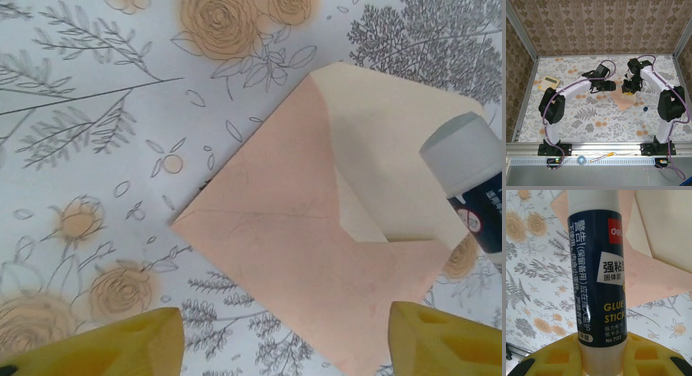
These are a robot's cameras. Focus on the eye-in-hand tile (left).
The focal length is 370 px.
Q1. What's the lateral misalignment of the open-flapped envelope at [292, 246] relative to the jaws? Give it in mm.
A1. Roughly 7 mm right for the open-flapped envelope at [292, 246].

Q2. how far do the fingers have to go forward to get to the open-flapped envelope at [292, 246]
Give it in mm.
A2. I'd say 97 mm.

